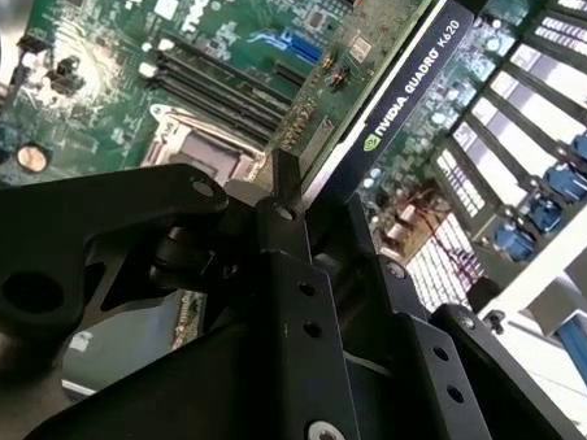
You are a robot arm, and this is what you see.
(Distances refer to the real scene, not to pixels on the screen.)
As the crow flies, point <100, 22> to point <137, 170> is 0.28 m.
From the camera's viewpoint, the closer of point <191, 133> and point <500, 204> is point <500, 204>.
The depth of point <314, 114> is 0.16 m.
From the viewpoint of this photo, point <137, 170> is 0.10 m away.
The estimated depth of point <361, 33> from the camera is 0.15 m.
Between point <100, 22> and point <338, 135>, the one that comes first in depth is point <338, 135>.
